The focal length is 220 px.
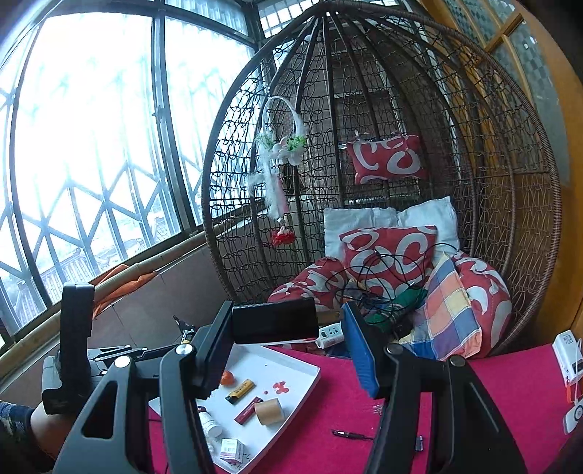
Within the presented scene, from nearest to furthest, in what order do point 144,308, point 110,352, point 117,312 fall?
point 110,352 → point 117,312 → point 144,308

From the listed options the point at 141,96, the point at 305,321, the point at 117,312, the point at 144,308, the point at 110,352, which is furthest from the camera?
the point at 141,96

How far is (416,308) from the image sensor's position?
0.62 metres

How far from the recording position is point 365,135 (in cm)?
82.7

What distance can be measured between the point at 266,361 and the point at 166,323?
362 millimetres

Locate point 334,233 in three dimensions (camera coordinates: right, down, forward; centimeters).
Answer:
(19.0, -5.1, 93.6)

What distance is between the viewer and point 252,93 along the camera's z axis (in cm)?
57.1

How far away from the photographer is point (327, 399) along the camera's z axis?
39.7 cm

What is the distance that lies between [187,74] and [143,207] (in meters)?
0.80

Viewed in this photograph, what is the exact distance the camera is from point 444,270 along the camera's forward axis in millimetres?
579

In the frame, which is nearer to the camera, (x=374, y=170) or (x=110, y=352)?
(x=110, y=352)

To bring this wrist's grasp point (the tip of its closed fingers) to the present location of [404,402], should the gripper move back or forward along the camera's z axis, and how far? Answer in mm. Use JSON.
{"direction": "back", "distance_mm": 85}

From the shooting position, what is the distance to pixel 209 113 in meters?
1.07

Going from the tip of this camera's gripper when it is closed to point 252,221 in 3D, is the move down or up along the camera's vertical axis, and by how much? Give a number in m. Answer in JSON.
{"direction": "up", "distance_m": 0.126}

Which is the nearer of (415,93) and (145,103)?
(415,93)

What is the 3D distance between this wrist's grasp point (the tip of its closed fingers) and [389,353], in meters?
0.07

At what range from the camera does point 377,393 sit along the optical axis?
0.06m

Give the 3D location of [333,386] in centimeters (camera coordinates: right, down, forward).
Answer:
(10.0, 31.6, 42.7)

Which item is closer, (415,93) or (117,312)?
(117,312)

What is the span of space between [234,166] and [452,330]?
798 mm

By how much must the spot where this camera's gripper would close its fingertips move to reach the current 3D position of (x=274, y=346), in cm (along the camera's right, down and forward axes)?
(-4.2, 24.6, 45.7)

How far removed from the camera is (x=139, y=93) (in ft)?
2.17

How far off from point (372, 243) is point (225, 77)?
1362 millimetres

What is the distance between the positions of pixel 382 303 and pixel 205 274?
0.67 meters

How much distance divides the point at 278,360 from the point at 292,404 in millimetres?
137

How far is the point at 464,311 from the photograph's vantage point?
0.40m

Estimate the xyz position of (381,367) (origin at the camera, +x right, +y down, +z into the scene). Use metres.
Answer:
(0.031, 0.040, 0.062)
